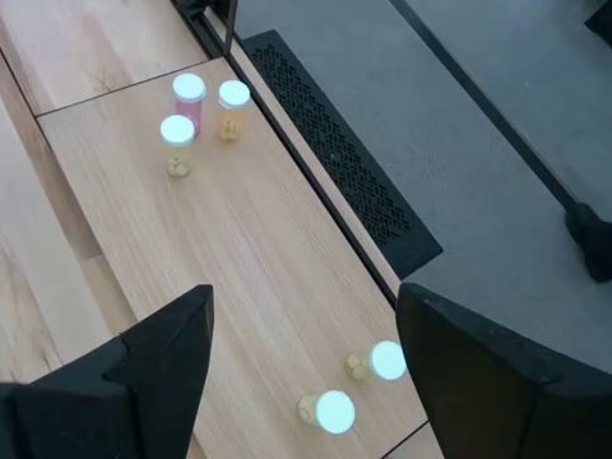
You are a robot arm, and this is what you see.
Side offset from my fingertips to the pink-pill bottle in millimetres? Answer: left: 79
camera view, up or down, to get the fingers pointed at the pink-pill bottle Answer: up
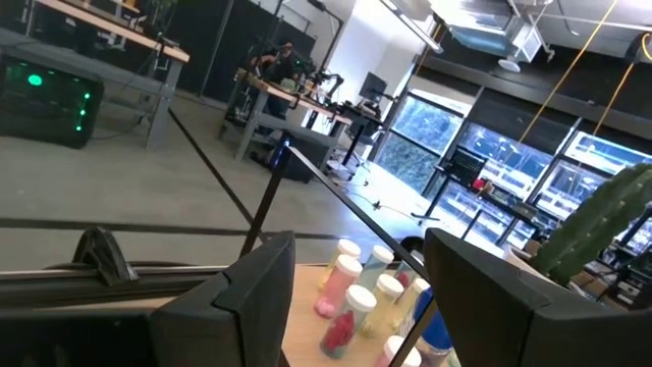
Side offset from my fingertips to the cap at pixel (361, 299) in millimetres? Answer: right: 16
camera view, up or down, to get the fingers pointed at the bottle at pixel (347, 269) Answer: down
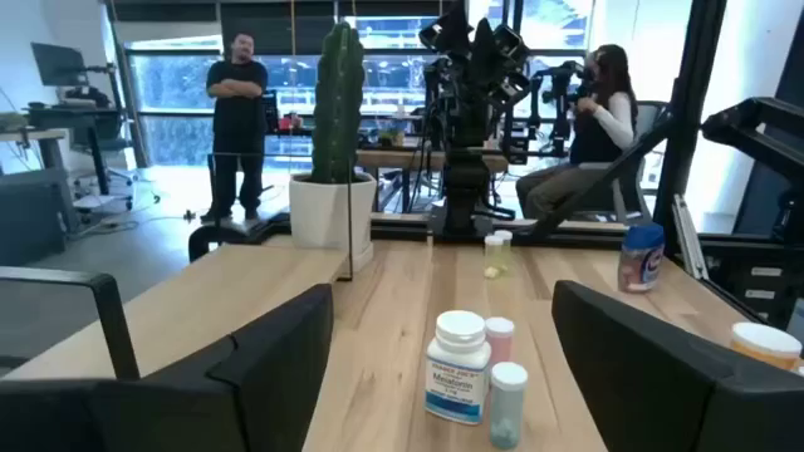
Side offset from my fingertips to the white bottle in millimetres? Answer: right: 30
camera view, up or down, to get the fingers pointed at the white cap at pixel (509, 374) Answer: down
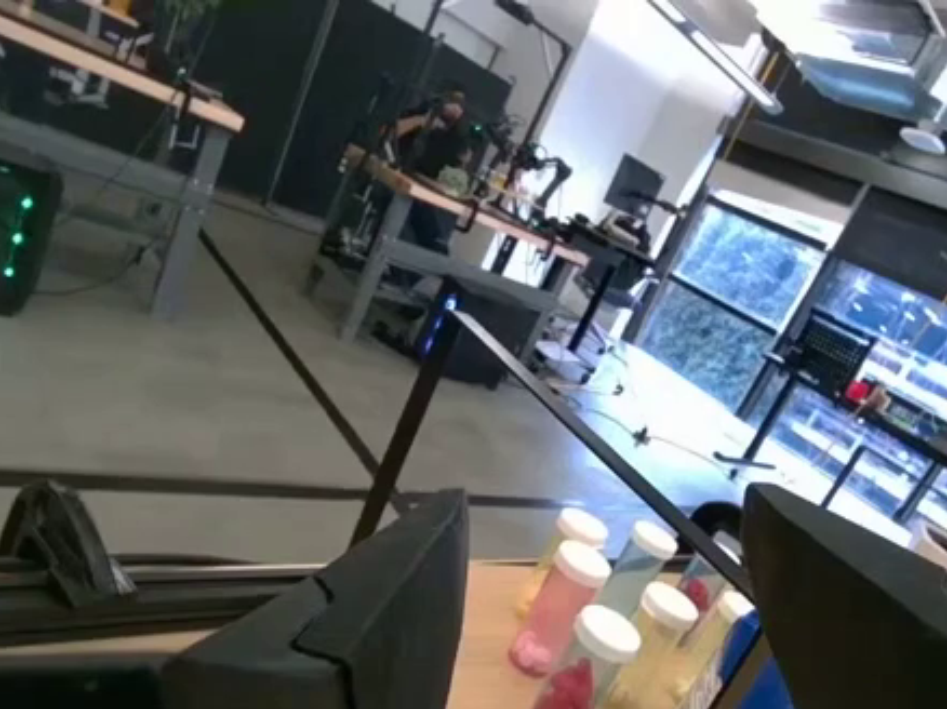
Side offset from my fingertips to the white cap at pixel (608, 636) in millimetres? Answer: right: 16
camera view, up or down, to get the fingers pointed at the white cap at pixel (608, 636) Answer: down
